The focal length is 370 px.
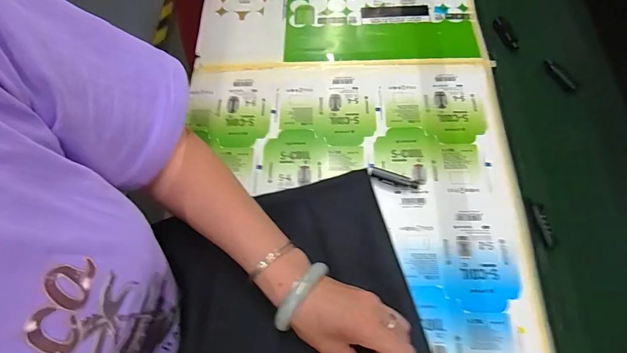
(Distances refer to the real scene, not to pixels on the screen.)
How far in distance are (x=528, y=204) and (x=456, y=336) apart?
17.2 centimetres

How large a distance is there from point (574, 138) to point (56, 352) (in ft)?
1.758

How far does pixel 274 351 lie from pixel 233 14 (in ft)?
1.530

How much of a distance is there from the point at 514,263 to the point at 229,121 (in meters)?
0.372

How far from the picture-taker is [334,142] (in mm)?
463

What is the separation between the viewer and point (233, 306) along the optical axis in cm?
37.4

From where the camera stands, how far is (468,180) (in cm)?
43.0

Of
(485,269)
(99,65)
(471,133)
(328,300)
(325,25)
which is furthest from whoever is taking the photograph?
(325,25)

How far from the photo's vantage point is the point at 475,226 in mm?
406

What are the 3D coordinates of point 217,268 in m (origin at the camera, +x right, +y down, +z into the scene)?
(-0.100, 0.095, 0.386)

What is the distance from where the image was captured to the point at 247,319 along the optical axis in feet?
1.218

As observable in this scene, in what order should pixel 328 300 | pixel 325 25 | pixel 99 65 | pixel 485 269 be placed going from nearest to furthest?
pixel 99 65
pixel 328 300
pixel 485 269
pixel 325 25

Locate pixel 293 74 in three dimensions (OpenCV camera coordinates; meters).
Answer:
(-0.027, -0.138, 0.506)

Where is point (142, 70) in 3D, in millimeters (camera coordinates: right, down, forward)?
(-146, -91, 319)

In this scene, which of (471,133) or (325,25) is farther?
(325,25)

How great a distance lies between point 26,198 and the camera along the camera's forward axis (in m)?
0.201

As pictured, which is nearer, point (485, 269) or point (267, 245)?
point (267, 245)

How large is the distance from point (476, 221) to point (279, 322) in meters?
0.236

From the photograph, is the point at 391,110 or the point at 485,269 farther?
the point at 391,110

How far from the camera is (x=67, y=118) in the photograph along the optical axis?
0.778 ft

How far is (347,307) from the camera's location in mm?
315

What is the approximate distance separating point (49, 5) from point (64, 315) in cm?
19.9

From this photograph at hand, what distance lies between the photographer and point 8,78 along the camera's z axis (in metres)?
0.196
